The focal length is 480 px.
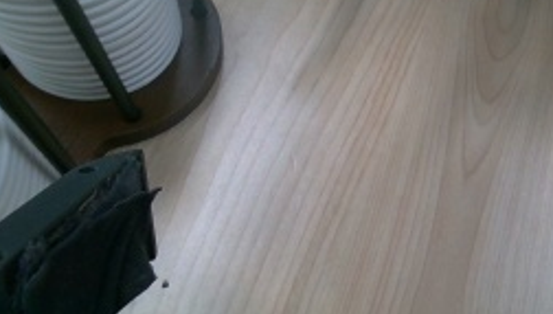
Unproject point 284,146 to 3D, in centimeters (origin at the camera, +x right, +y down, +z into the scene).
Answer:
(0.4, -0.5, 22.5)

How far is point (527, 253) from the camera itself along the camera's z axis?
20.5 centimetres

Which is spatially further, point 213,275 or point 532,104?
point 532,104

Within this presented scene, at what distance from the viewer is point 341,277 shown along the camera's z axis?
199 mm

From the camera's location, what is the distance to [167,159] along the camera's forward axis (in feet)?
0.724

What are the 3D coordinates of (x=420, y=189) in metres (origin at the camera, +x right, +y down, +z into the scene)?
(0.068, 0.015, 0.217)

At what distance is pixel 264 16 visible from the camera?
257 mm

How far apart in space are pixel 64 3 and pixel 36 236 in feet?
0.350

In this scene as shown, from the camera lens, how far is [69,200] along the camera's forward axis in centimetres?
7.4

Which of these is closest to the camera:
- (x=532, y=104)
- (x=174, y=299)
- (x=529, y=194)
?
(x=174, y=299)

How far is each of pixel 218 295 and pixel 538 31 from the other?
22.6cm

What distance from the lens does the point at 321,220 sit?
0.689ft

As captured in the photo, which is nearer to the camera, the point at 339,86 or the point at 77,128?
the point at 77,128

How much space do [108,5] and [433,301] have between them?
0.564 feet

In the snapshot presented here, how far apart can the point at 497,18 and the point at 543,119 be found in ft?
0.222

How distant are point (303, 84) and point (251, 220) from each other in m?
0.075

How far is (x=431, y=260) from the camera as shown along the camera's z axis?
8.00 inches

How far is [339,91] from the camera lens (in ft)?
0.782

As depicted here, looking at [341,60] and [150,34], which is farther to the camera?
[341,60]

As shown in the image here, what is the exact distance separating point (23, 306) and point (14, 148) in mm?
113

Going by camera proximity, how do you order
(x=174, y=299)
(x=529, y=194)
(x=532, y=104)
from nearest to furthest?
(x=174, y=299), (x=529, y=194), (x=532, y=104)

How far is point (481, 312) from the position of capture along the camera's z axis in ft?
0.636

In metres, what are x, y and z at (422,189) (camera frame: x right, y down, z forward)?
(0.069, 0.015, 0.217)
